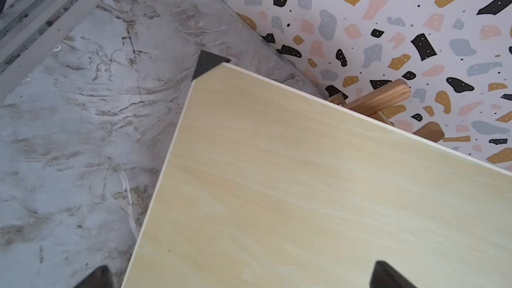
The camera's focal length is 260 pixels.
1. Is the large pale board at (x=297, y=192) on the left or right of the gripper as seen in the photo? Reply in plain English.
Relative to the gripper, the large pale board at (x=297, y=192) is on the right.
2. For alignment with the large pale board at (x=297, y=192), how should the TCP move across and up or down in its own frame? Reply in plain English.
The sideways and vertical offset from the gripper's axis to the large pale board at (x=297, y=192) is 48 mm right and 66 mm down.
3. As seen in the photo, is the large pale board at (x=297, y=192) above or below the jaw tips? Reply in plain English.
In the photo, the large pale board at (x=297, y=192) is above the jaw tips.
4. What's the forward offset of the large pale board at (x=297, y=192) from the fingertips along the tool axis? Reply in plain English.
The approach depth from the fingertips to the large pale board at (x=297, y=192) is about 120 mm.
